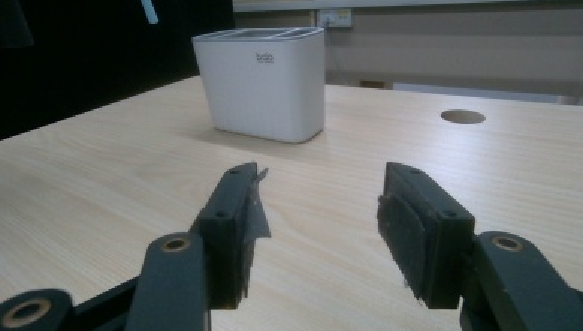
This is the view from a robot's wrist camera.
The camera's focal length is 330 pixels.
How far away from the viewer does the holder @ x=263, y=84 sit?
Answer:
34.1 cm
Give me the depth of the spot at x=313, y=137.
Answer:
38.0 cm
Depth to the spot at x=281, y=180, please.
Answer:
30.1 cm
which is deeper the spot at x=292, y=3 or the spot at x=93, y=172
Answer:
the spot at x=292, y=3
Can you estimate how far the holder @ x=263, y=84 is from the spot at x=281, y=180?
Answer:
10.8 cm
